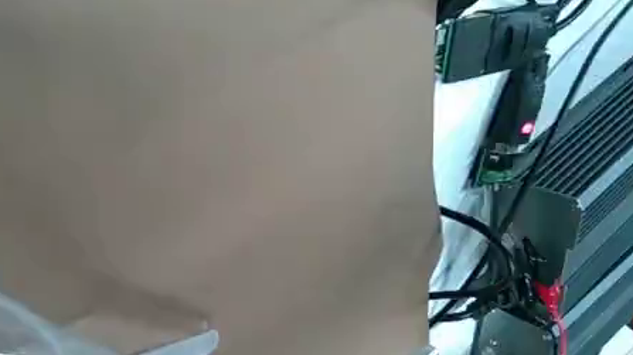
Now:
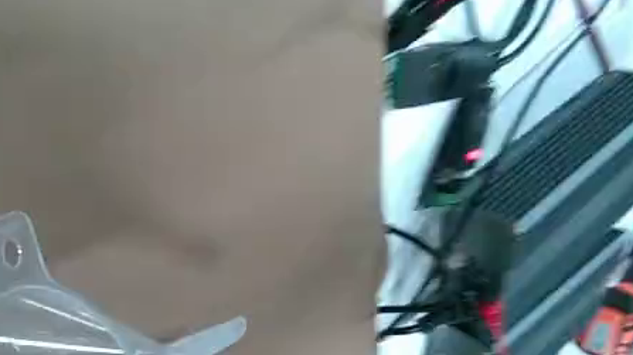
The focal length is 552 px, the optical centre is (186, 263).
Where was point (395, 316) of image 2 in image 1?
[447, 301]
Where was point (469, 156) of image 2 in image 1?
[524, 129]
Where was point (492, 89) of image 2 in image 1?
[548, 57]
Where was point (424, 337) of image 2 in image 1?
[476, 322]
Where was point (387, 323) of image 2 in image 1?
[438, 309]
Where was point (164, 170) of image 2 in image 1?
[212, 157]
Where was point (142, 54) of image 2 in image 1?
[187, 35]
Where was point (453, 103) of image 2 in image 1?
[503, 75]
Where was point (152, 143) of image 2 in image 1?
[199, 129]
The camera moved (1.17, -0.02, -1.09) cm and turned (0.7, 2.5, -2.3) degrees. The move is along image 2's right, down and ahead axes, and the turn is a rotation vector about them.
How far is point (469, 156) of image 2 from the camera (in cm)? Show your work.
Same point in image 1: (524, 129)
Lens distortion: small
Corrected for the turn = (524, 129) rotated by (-0.7, -2.5, 2.3) degrees = (496, 152)
Parallax in x = 496 - 469 = 27 px
Pixels from centre = 496 - 186 = 310 px
Depth = (focal length · move right - pixels from centre · move ahead) / parallax = (552 · 1.17 - 310 · (-1.09)) / 27 = (645.84 - (-337.9)) / 27 = 983.74 / 27 = 36.4 cm
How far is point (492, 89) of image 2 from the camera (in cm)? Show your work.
Same point in image 1: (548, 57)
Lens distortion: small
Corrected for the turn = (548, 57) rotated by (-0.7, -2.5, 2.3) degrees = (521, 84)
Parallax in x = 521 - 492 = 29 px
Pixels from centre = 521 - 186 = 335 px
Depth = (focal length · move right - pixels from centre · move ahead) / parallax = (552 · 1.17 - 335 · (-1.09)) / 29 = (645.84 - (-365.15)) / 29 = 1010.99 / 29 = 34.9 cm
